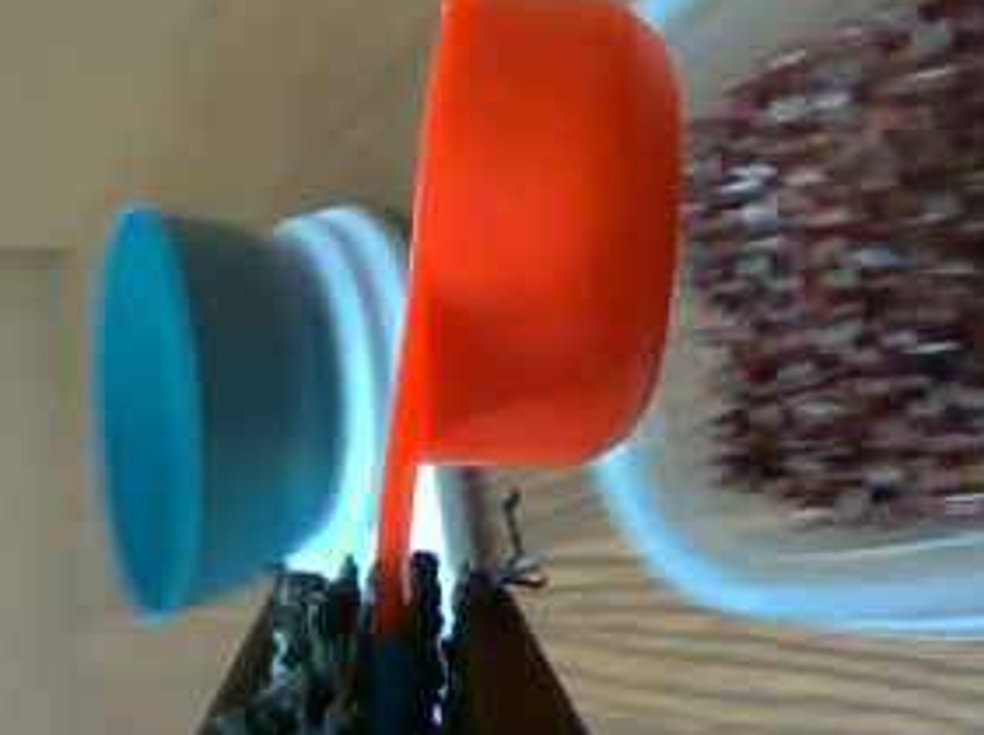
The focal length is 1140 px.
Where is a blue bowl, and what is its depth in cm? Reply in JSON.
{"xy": [211, 372], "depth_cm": 39.5}
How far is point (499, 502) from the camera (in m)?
0.406
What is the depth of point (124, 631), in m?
0.944
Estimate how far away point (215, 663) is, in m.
0.709
